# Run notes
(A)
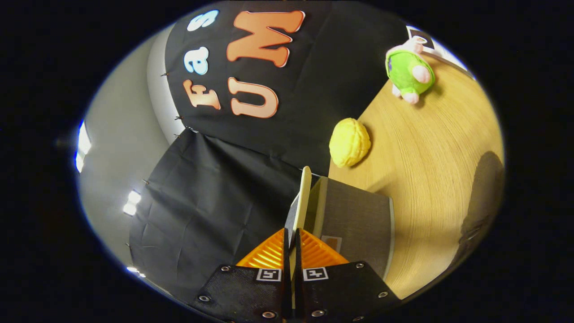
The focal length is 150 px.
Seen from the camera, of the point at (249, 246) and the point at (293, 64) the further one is the point at (249, 246).
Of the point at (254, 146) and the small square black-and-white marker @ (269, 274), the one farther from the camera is the point at (254, 146).
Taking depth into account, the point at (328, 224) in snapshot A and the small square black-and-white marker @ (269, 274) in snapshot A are 13 centimetres apart.
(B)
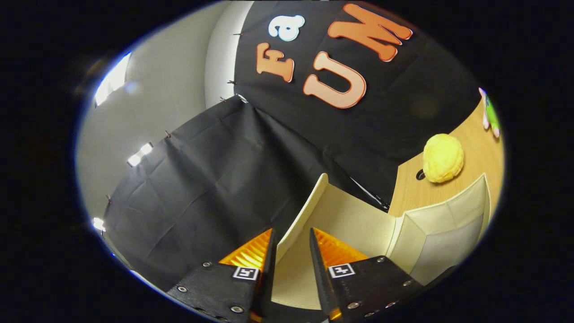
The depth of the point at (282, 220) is 66 centimetres.
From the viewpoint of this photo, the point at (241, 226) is 61 centimetres away.
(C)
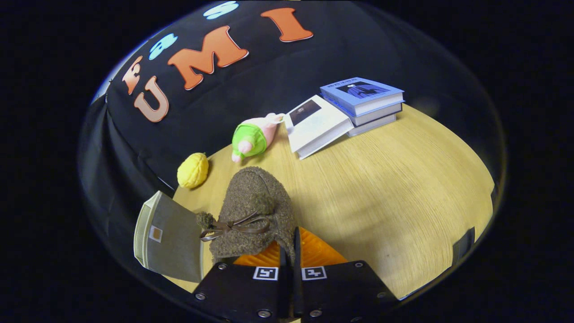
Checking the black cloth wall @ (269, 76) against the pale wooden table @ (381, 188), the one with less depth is the pale wooden table.
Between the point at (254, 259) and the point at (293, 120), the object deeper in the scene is the point at (293, 120).
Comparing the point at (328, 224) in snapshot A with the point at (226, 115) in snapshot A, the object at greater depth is the point at (226, 115) in snapshot A.
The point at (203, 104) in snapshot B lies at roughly 178 centimetres from the camera.
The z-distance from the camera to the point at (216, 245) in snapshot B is 54 centimetres.
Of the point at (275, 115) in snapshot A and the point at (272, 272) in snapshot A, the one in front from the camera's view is the point at (272, 272) in snapshot A.
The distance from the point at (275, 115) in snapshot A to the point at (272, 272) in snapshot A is 84 centimetres.
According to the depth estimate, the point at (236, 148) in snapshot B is 85 centimetres from the camera.
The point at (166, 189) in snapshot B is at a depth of 62 centimetres.
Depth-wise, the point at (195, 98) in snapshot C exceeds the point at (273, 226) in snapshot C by 42 centimetres.
